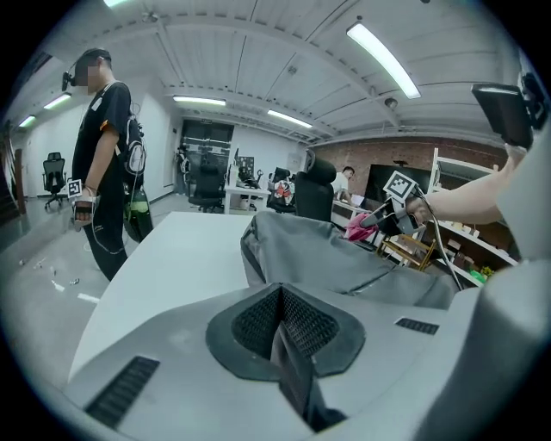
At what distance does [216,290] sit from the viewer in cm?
21.1

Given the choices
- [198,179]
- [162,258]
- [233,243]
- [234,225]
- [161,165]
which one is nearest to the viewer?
[162,258]

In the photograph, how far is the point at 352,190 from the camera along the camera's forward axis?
3182 millimetres

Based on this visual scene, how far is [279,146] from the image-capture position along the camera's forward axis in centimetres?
464.6

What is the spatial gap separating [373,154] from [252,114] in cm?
349.9

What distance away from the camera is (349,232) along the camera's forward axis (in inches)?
14.89

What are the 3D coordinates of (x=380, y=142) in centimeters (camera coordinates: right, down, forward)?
(241.6, -183.1, 235.6)

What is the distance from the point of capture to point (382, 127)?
2.24 m

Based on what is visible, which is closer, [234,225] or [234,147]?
[234,225]

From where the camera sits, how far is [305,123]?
9.601 ft

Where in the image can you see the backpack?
(326,258)

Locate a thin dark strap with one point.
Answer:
[297,379]

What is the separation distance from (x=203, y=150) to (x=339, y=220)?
200.89 inches

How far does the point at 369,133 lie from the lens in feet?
8.35

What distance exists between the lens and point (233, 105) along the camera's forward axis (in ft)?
9.47

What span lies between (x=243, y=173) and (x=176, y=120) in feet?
12.31

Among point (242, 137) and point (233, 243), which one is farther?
point (242, 137)

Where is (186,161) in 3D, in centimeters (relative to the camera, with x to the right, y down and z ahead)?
(-292.1, -183.5, 341.1)

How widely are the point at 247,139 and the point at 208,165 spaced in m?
2.73
